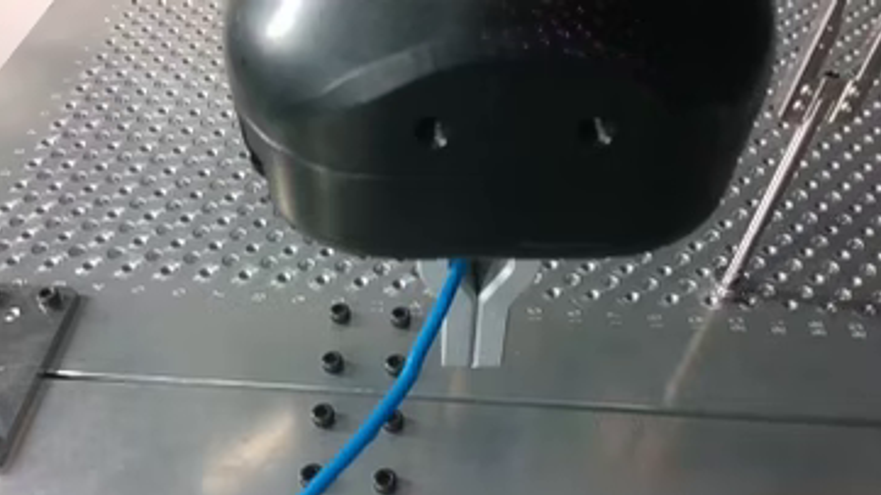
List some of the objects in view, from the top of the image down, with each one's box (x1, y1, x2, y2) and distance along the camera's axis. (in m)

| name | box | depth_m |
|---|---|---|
| metal rod | [715, 76, 844, 297] | 0.296 |
| black bolt | [37, 285, 61, 310] | 0.357 |
| black bolt | [329, 302, 351, 324] | 0.366 |
| black bolt | [390, 307, 412, 329] | 0.360 |
| black bolt | [322, 351, 344, 373] | 0.346 |
| black bolt | [383, 354, 405, 378] | 0.346 |
| black bolt | [310, 402, 337, 429] | 0.327 |
| black bolt | [373, 468, 398, 495] | 0.307 |

